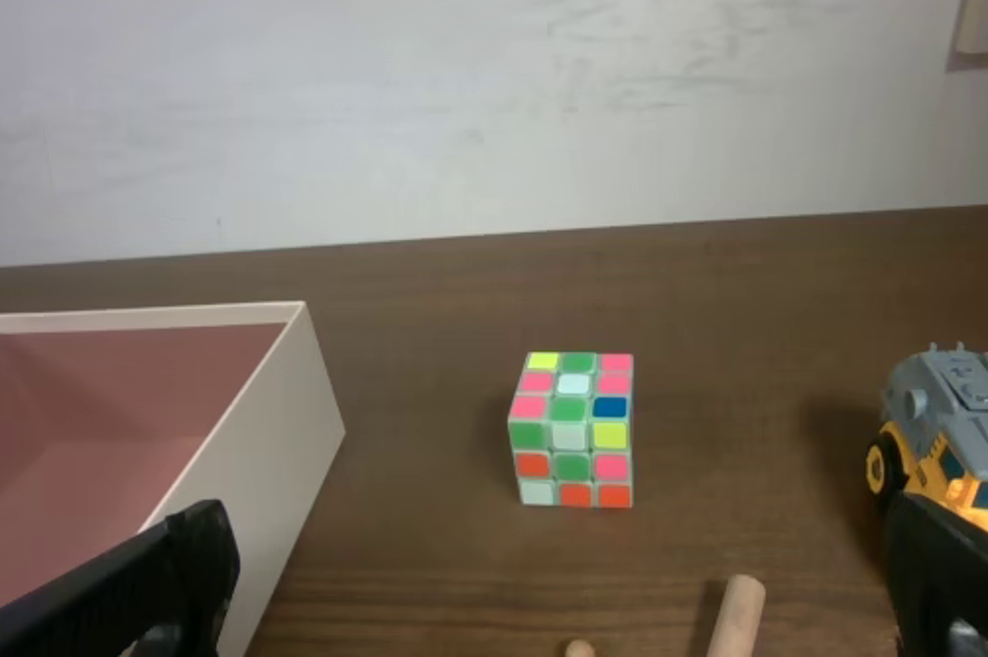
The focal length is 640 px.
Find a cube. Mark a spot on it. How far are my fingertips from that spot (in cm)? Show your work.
Where the fingertips would meet: pixel (540, 535), depth ≈ 9.5 cm
Cube: pixel (571, 414), depth ≈ 29.7 cm
Ahead = object depth - fingertip depth = 29.7 - 9.5 = 20.2 cm
Right of the fingertips ≈ 1.4 cm
Down from the fingertips ≈ 1.8 cm
Distance = √(ahead² + right² + down²) = √(20.2² + 1.4² + 1.8²) = 20.3 cm
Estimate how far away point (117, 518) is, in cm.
33.7
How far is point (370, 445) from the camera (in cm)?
37.5
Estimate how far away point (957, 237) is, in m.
0.55
